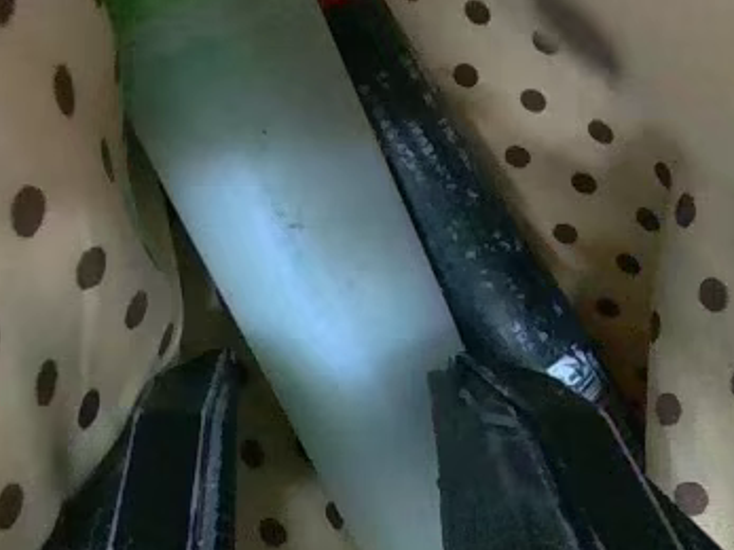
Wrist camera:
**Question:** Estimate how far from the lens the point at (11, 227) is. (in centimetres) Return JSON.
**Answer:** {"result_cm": 6.4}

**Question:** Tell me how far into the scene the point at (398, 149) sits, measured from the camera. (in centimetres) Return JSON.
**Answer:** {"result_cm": 10.7}

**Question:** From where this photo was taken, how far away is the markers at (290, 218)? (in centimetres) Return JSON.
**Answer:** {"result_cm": 9.1}

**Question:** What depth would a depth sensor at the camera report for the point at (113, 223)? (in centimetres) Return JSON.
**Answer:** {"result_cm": 8.2}

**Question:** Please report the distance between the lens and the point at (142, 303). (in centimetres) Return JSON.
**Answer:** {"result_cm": 8.7}

